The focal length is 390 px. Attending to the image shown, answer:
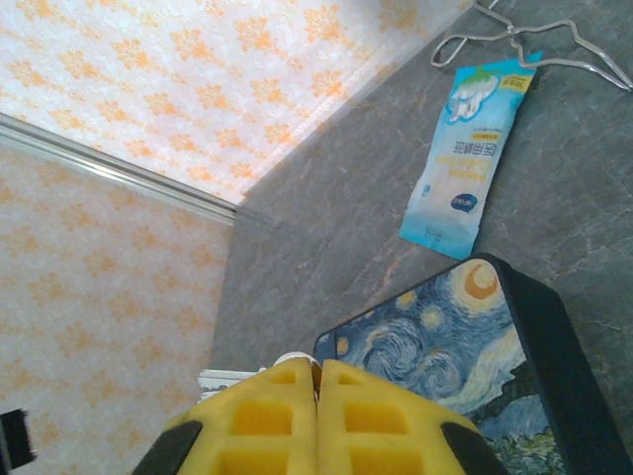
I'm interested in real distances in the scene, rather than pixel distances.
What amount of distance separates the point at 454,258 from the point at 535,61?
6.56 inches

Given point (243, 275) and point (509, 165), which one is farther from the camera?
point (243, 275)

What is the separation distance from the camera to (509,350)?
190mm

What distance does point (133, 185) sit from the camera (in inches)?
31.23

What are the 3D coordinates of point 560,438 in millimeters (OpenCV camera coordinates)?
(102, 87, 163)

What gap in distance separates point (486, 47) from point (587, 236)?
0.22 meters

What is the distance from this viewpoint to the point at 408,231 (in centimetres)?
38.1

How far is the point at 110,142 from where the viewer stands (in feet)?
2.40

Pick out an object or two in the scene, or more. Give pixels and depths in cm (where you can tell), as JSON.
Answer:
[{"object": "starry-night tin", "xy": [445, 346], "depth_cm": 22.1}, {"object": "light-blue packet", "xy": [465, 148], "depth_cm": 33.9}, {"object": "bent wire", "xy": [514, 40]}]

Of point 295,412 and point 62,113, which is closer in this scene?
point 295,412

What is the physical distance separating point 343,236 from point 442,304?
0.25 m

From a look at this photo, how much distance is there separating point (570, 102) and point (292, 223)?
1.306ft

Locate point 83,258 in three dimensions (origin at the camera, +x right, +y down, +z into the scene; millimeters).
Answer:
(-434, 45, 703)

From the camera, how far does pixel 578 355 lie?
219mm

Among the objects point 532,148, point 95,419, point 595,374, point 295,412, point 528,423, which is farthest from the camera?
point 95,419

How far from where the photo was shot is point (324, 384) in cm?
7.7

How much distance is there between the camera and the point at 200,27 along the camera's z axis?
509mm

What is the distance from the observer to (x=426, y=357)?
22.8 cm
